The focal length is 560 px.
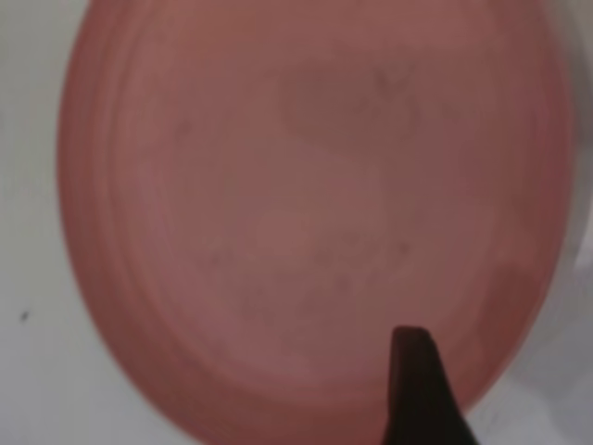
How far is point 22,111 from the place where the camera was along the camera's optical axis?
0.293 metres

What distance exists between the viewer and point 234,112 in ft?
0.707

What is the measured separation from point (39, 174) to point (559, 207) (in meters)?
0.242

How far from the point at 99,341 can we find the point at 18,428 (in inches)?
3.66

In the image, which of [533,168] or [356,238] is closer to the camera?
[533,168]

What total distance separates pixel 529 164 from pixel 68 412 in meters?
0.249

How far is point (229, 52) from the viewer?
0.701 ft

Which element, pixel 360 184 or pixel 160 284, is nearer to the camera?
pixel 360 184

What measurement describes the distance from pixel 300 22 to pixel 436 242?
0.292ft

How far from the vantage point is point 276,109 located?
205mm

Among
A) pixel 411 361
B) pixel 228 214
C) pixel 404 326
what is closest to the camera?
pixel 411 361

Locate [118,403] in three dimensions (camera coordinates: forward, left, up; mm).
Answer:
(269, 82, -84)

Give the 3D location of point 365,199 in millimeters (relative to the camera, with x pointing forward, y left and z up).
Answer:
(190, -25, 9)

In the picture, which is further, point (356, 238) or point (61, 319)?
point (61, 319)

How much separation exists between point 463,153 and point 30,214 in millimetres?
226

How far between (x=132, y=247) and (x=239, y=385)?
77 millimetres

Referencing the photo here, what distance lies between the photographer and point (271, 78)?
0.206 m

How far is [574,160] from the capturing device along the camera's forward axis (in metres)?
0.157

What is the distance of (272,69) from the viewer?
20.5 centimetres

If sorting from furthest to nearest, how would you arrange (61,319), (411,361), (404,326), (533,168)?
(61,319) → (404,326) → (533,168) → (411,361)

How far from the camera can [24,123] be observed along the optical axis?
293mm

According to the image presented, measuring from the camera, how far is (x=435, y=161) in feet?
0.575

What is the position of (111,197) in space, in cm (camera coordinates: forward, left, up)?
(25.0, 8.0, 1.3)
